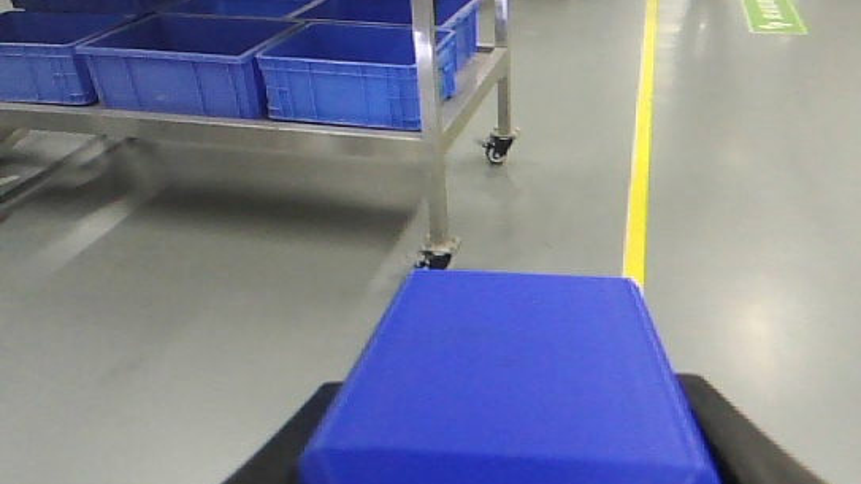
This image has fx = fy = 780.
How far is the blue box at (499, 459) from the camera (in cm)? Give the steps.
Physical size ≈ 4.4 cm
Edge pixels: (302, 459), (709, 459)
Apparent size = 709 - 302 = 407 px
Depth = focal length · physical size / apparent size = 780 · 4.4 / 407 = 8.4 cm
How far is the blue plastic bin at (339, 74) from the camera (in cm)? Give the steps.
Physical size ≈ 38.8 cm
Edge pixels: (260, 69), (416, 79)
Apparent size = √((416 - 260)² + (79 - 69)²) = 156 px
Depth = focal length · physical size / apparent size = 780 · 38.8 / 156 = 194.0 cm
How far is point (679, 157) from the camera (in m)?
2.635
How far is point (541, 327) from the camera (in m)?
0.112
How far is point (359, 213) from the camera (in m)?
2.326
